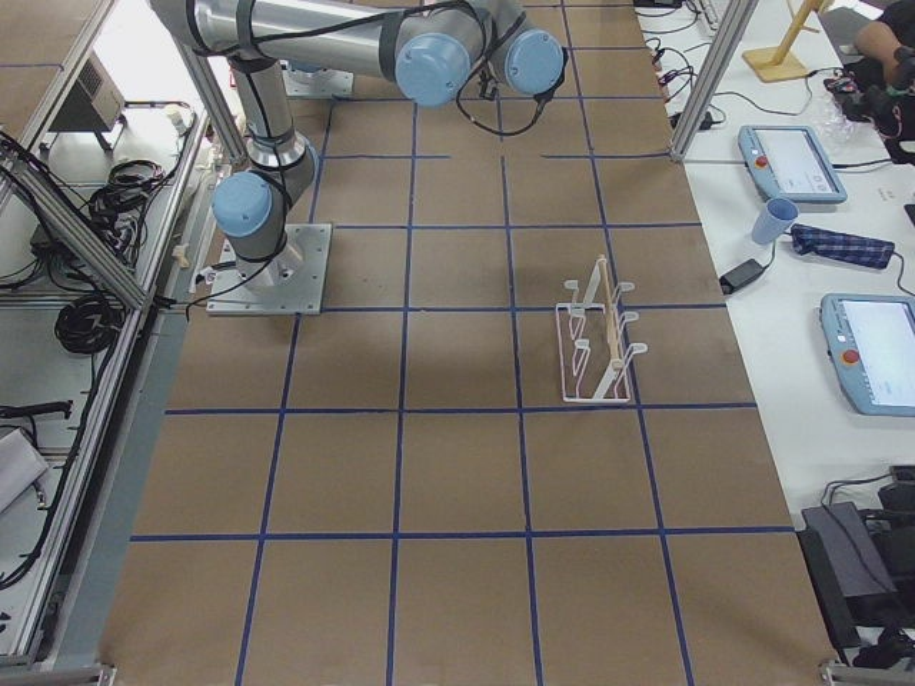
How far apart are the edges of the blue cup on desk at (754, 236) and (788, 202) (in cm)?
11.3
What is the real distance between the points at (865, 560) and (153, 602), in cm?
121.4
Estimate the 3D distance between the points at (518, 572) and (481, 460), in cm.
20.5
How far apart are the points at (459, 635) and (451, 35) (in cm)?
87.6
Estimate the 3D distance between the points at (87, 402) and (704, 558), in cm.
188.4
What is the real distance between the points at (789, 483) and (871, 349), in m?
0.386
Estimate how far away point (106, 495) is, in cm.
178.4
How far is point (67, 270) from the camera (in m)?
2.015
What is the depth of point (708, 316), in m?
1.163
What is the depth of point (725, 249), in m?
1.358
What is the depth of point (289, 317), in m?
1.175
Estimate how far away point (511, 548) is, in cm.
93.4
